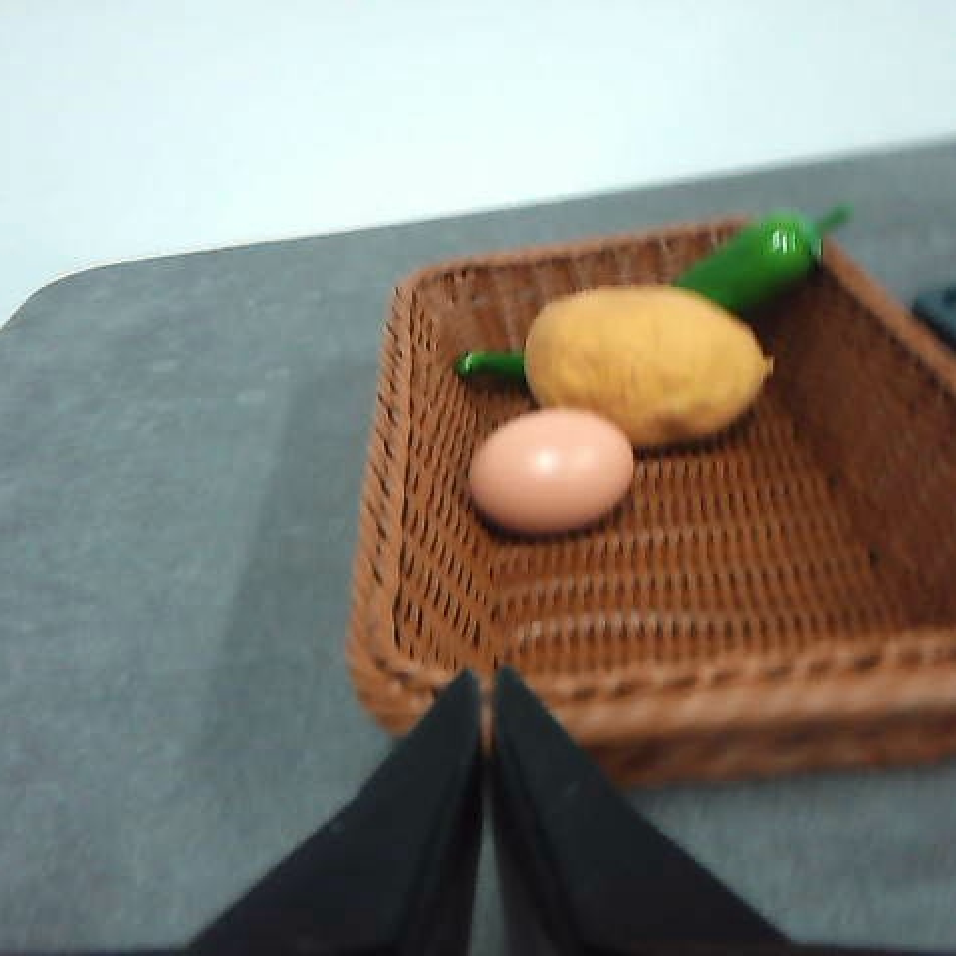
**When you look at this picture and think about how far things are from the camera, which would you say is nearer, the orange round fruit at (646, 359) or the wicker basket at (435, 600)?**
the wicker basket

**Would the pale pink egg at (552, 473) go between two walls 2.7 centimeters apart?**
no

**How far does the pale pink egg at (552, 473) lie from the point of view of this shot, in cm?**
30.8 centimeters

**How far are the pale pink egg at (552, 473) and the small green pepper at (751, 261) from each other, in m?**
0.147 meters

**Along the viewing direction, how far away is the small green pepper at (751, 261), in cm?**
38.3 centimeters

